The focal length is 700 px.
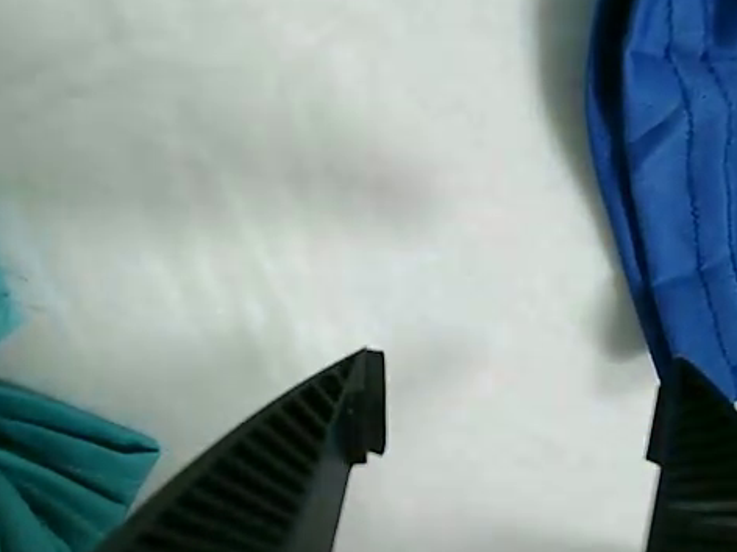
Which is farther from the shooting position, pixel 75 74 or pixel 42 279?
pixel 42 279

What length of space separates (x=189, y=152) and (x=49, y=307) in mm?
51

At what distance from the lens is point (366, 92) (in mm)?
139

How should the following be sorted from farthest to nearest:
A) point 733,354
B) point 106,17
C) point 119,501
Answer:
1. point 119,501
2. point 733,354
3. point 106,17

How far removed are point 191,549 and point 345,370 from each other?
4.5 cm

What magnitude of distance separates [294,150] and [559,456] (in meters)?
0.118

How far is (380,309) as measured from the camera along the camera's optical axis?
0.551 ft

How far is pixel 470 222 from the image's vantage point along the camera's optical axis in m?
0.156

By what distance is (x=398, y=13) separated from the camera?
5.17 inches

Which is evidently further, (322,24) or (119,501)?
(119,501)

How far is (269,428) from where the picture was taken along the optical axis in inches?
4.23

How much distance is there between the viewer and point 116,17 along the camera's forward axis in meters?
0.130

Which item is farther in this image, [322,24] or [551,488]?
[551,488]

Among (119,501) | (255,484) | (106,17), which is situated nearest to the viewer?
(255,484)

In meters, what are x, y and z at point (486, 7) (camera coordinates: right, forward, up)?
(0.022, 0.131, 0.050)

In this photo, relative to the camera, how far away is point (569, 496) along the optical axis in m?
0.210

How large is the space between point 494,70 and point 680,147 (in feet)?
0.130

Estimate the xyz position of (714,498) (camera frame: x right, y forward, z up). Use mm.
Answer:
(45, 89, -29)

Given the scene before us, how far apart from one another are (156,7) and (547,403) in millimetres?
133

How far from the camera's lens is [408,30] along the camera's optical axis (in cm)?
13.3

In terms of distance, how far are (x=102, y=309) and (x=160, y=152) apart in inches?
1.67

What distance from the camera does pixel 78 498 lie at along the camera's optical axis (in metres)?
0.186

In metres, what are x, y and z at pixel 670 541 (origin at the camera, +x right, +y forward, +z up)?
(0.036, 0.083, -0.032)
